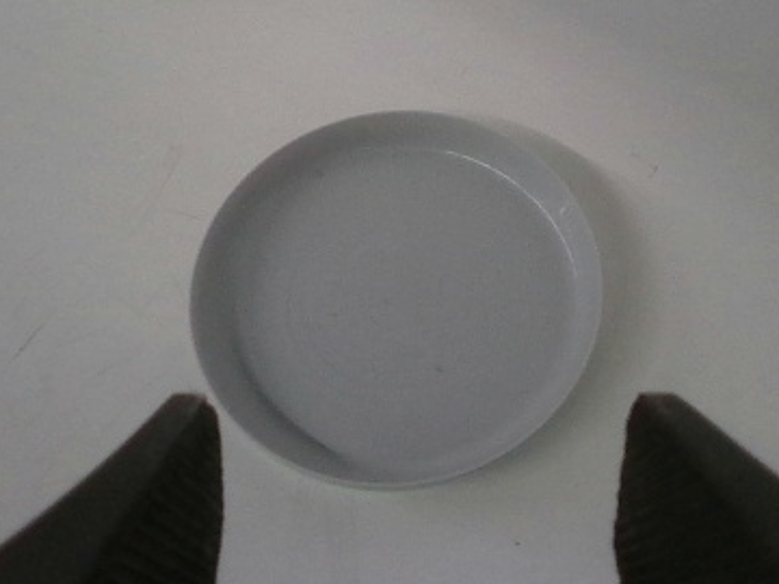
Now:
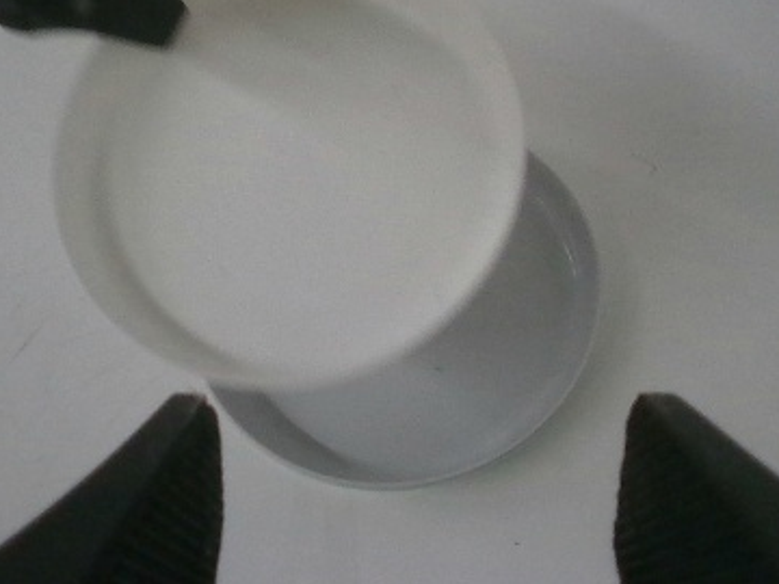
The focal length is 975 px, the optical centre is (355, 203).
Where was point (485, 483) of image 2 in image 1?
[486, 483]
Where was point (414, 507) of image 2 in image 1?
[415, 507]
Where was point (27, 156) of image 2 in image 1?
[27, 157]
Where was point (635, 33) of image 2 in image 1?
[635, 34]
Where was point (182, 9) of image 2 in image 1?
moved
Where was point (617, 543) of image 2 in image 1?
on the gripper
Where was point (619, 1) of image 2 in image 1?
[620, 2]
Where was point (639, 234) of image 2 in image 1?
[639, 235]
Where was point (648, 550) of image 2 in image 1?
on the gripper
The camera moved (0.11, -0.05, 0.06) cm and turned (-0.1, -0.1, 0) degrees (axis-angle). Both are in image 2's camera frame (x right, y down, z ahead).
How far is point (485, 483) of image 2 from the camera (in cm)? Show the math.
Same point in image 1: (486, 483)
Lens distortion: small
With the camera's turn undone = (486, 483) rotated by (0.1, 0.1, 0) degrees = (488, 481)
Disparity in x = 488 - 485 = 3 px, too small to triangulate
Depth by eye ≈ 39.9 cm
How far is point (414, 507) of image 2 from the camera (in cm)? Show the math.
Same point in image 1: (415, 507)
Lens distortion: small
With the camera's turn undone = (415, 507) rotated by (0.1, 0.1, 0) degrees = (417, 505)
Disparity in x = 417 - 414 = 3 px, too small to triangulate
Depth by eye ≈ 39.7 cm
